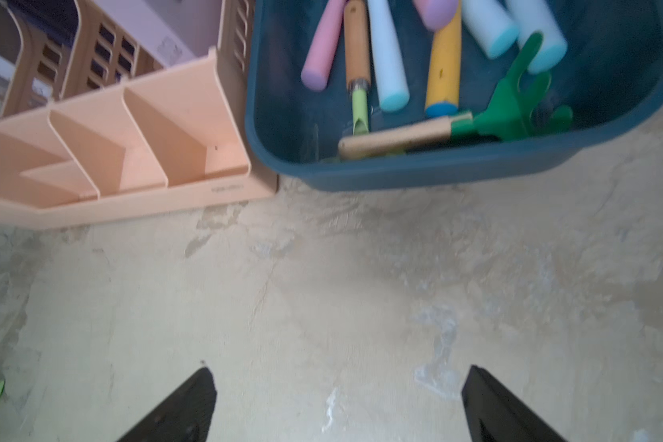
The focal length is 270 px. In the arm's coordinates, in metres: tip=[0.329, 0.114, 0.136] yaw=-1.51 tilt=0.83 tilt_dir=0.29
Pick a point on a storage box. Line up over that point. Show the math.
Storage box: pixel (617, 73)
Going straight down, the gripper lands at: (379, 363)
Error right in the image ≈ 0.156 m
Error up in the image ≈ 0.158 m
Image right, in the arm's axes = (cos(yaw), sin(yaw)) = (cos(-1.51), sin(-1.51)) = (0.061, -0.998)
Image up, in the arm's axes = (-sin(yaw), cos(yaw)) = (0.998, 0.061)
Move = error right × image right + error up × image up = 0.156 × (0.061, -0.998) + 0.158 × (0.998, 0.061) = (0.167, -0.146) m
New position = tip + move = (0.329, 0.114) + (0.167, -0.146) = (0.496, -0.032) m
Length of the move = √(0.167² + (-0.146)²) = 0.222 m
Lined up before moving (within 0.02 m)? 0.222 ≥ 0.02, so no
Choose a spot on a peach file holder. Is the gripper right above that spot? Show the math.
Peach file holder: pixel (134, 148)
Going straight down, the gripper lands at: (379, 363)
Error right in the image ≈ -0.245 m
Error up in the image ≈ 0.190 m
Image right, in the arm's axes = (cos(yaw), sin(yaw)) = (cos(-1.51), sin(-1.51)) = (0.061, -0.998)
Image up, in the arm's axes = (-sin(yaw), cos(yaw)) = (0.998, 0.061)
Move = error right × image right + error up × image up = -0.245 × (0.061, -0.998) + 0.190 × (0.998, 0.061) = (0.175, 0.256) m
New position = tip + move = (0.329, 0.114) + (0.175, 0.256) = (0.504, 0.370) m
Length of the move = √(0.175² + 0.256²) = 0.310 m
Lined up (within 0.02 m)? 0.310 ≥ 0.02, so no
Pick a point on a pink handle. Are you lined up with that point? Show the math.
Pink handle: pixel (314, 75)
Going straight down, the gripper lands at: (379, 363)
Error right in the image ≈ -0.048 m
Error up in the image ≈ 0.236 m
Image right, in the arm's axes = (cos(yaw), sin(yaw)) = (cos(-1.51), sin(-1.51)) = (0.061, -0.998)
Image up, in the arm's axes = (-sin(yaw), cos(yaw)) = (0.998, 0.061)
Move = error right × image right + error up × image up = -0.048 × (0.061, -0.998) + 0.236 × (0.998, 0.061) = (0.233, 0.062) m
New position = tip + move = (0.329, 0.114) + (0.233, 0.062) = (0.562, 0.176) m
Length of the move = √(0.233² + 0.062²) = 0.241 m
Lined up (within 0.02 m)? 0.241 ≥ 0.02, so no
